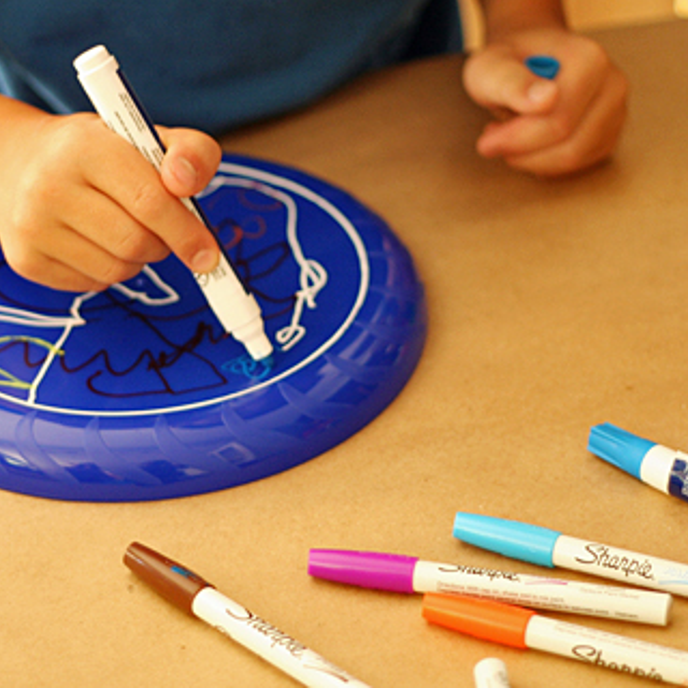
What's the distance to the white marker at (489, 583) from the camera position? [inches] 20.2 in
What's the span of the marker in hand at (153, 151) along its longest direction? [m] 0.140 m
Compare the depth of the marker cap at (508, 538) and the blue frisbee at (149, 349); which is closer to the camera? the marker cap
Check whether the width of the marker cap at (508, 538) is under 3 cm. yep
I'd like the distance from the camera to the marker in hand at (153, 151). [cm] 57.3 cm
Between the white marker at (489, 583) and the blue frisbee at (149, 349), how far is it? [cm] 18.3 cm
